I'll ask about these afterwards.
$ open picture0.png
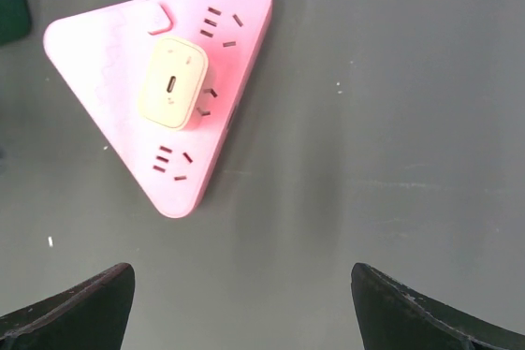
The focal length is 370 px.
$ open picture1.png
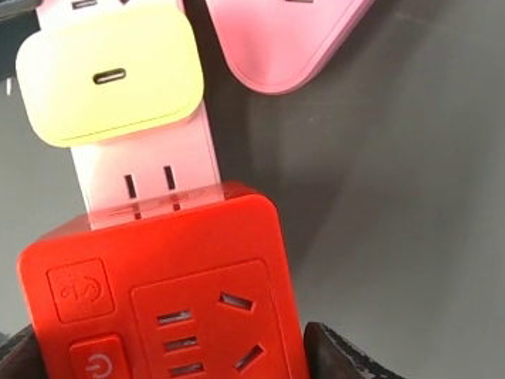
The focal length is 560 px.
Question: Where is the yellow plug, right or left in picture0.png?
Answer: Left

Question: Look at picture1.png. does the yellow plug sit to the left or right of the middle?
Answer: Left

